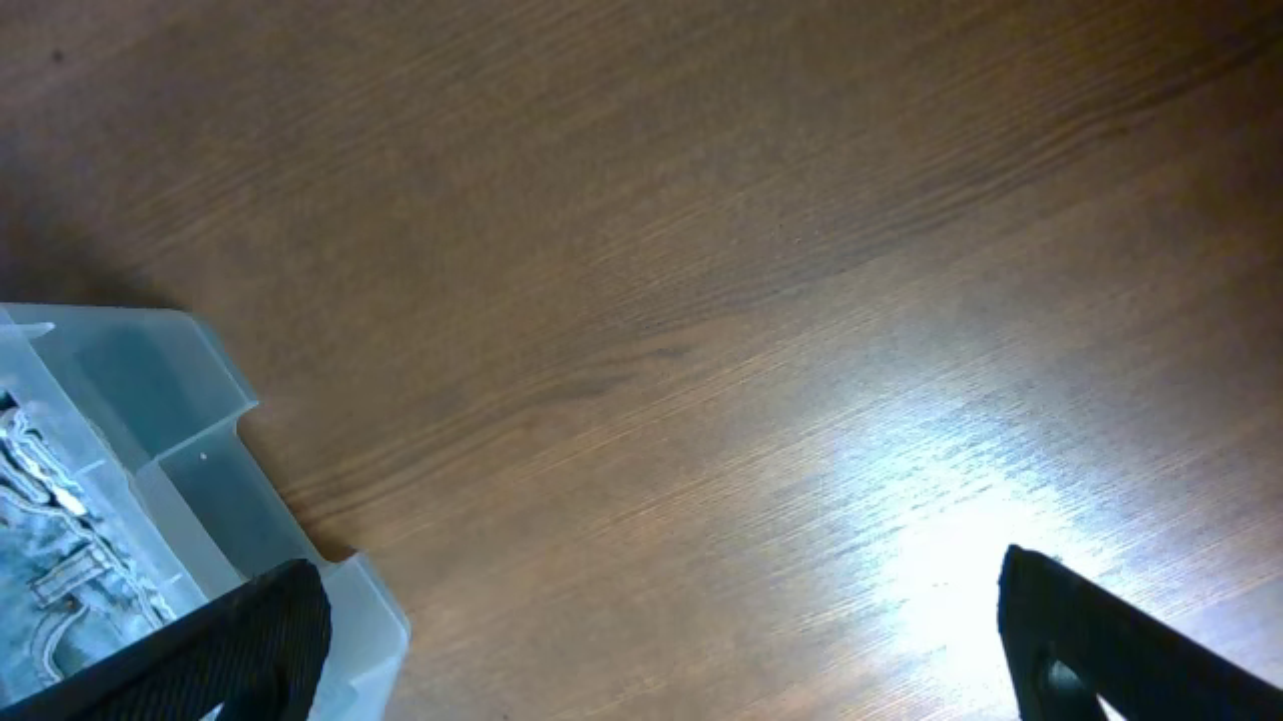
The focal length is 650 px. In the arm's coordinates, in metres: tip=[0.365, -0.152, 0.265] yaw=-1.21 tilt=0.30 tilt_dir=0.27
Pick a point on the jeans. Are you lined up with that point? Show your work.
Jeans: pixel (83, 607)
Going straight down, the gripper lands at: (624, 356)
Gap right in the picture ≈ -0.237 m
Gap up in the picture ≈ -0.099 m
Picture right, in the arm's axes = (cos(yaw), sin(yaw)) = (cos(-1.21), sin(-1.21)) = (0.353, -0.936)
Picture up, in the arm's axes = (-sin(yaw), cos(yaw)) = (0.936, 0.353)
Move = gap right × picture right + gap up × picture up = -0.237 × (0.353, -0.936) + (-0.099) × (0.936, 0.353) = (-0.176, 0.187) m
New position = tip + move = (0.365, -0.152) + (-0.176, 0.187) = (0.189, 0.035) m
Length of the move = √((-0.176)² + 0.187²) = 0.257 m
Lined up (within 0.02 m)? 0.257 ≥ 0.02, so no
